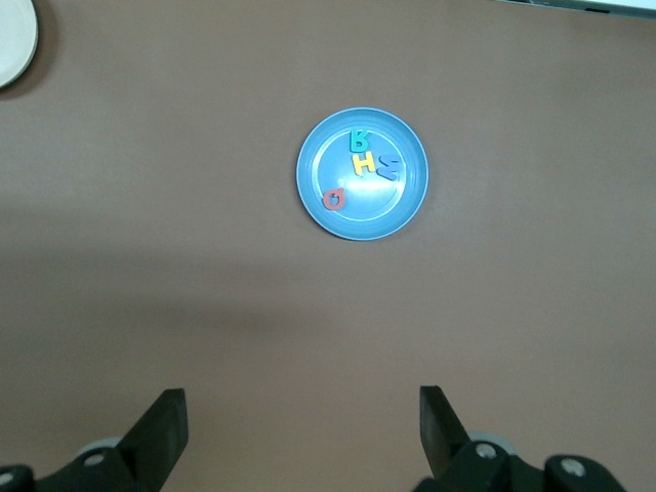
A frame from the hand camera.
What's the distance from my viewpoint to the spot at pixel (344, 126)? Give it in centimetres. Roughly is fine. Approx. 60 centimetres.
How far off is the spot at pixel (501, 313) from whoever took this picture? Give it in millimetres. Approx. 633 millimetres.
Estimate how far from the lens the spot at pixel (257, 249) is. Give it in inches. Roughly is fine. Approx. 24 inches.
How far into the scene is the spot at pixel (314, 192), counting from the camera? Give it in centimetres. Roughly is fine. Approx. 61 centimetres.
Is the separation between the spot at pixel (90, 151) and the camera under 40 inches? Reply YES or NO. YES.
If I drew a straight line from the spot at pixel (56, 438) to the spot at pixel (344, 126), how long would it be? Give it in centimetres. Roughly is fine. Approx. 68 centimetres.
